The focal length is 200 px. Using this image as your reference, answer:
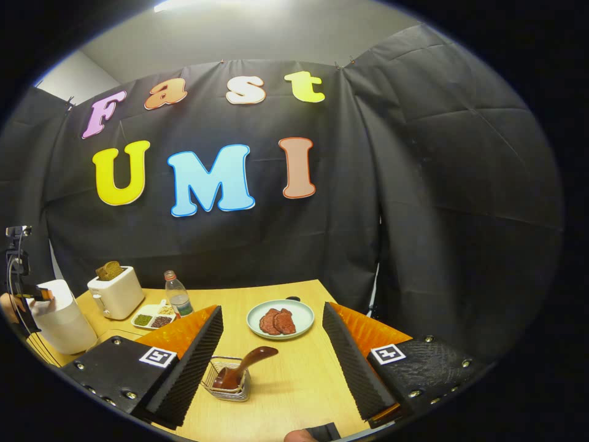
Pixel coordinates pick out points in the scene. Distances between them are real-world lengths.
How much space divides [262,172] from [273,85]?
588mm

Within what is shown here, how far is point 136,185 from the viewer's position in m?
0.647

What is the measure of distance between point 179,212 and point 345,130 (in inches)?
34.90

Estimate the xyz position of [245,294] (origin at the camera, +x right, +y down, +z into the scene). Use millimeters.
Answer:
(-185, 328, 707)

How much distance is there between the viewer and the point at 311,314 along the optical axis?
1.709 feet

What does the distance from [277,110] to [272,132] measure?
0.484 feet

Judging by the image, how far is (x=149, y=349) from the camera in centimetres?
5.4

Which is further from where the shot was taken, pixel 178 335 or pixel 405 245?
pixel 405 245

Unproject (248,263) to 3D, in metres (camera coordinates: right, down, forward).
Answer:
(-0.203, 0.213, 0.840)

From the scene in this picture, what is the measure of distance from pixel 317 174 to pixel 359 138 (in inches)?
11.50

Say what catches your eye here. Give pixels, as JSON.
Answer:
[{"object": "chopstick holder", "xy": [228, 381]}]

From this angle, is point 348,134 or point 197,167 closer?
point 197,167

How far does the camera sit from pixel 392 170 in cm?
71.5

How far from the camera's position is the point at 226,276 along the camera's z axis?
81.8 cm

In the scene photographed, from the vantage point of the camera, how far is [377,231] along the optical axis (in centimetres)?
82.1

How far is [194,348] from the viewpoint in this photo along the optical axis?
7.3 cm

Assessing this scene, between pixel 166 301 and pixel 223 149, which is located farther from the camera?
pixel 223 149

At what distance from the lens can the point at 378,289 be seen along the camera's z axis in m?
0.793
